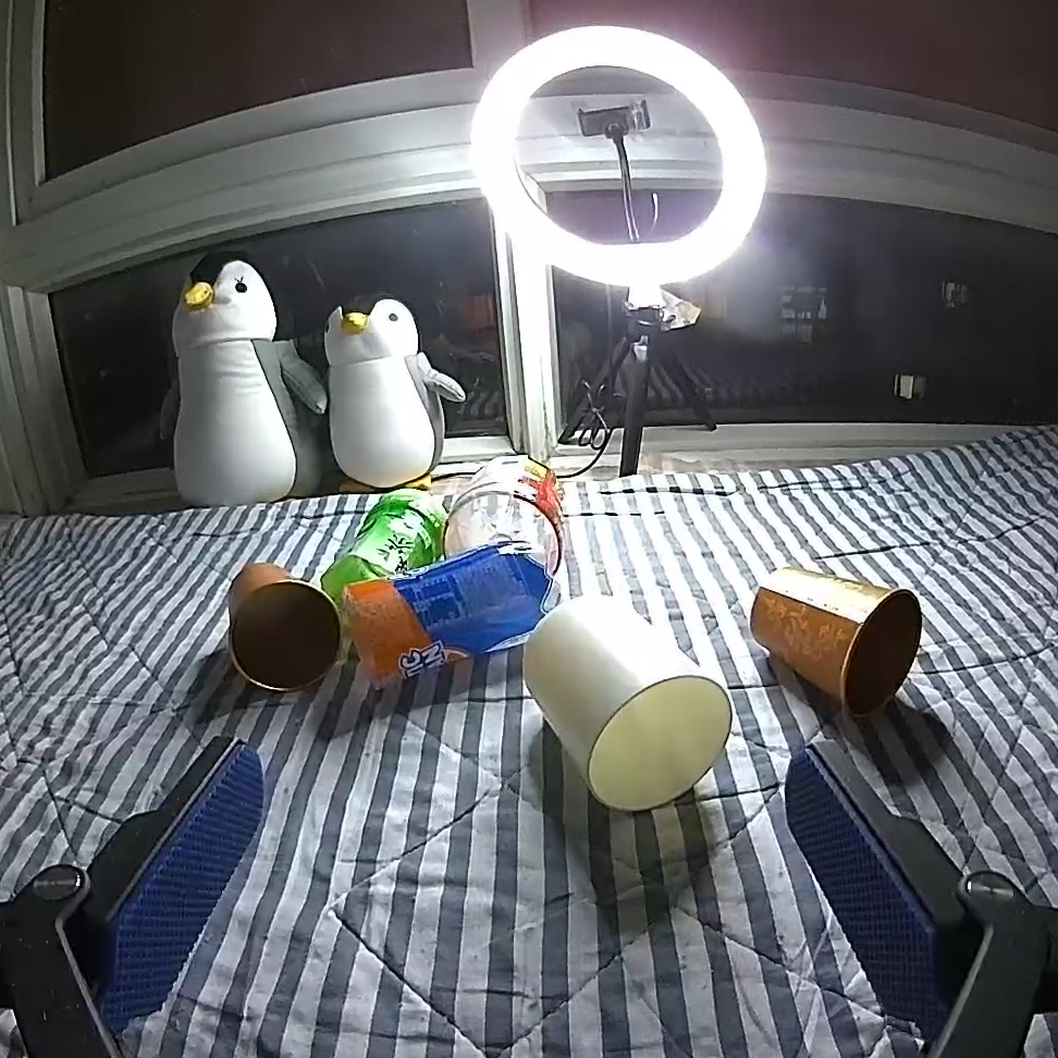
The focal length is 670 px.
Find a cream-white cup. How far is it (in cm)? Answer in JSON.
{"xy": [641, 721], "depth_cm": 27.6}
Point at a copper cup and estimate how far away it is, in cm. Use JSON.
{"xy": [847, 637], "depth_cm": 31.2}
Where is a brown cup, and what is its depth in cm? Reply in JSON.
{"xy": [285, 627], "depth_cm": 41.5}
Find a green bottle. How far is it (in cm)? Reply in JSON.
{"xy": [400, 533], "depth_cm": 47.1}
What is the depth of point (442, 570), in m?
0.400
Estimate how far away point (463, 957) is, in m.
0.232
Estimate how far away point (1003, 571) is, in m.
0.443
